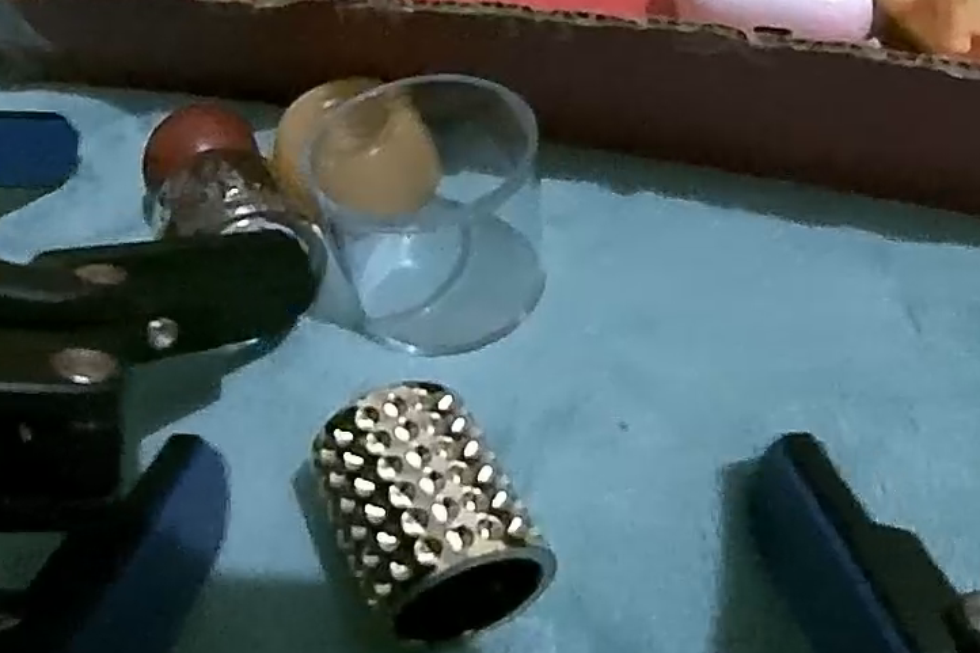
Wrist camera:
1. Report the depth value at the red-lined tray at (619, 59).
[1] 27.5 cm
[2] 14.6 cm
2
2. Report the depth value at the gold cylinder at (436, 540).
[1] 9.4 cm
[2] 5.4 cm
1
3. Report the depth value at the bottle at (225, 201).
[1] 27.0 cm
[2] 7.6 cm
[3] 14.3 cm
3
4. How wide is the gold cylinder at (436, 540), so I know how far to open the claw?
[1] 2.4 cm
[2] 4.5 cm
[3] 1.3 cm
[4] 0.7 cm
1
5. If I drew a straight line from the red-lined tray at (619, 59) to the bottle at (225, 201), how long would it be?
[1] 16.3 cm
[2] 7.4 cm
2
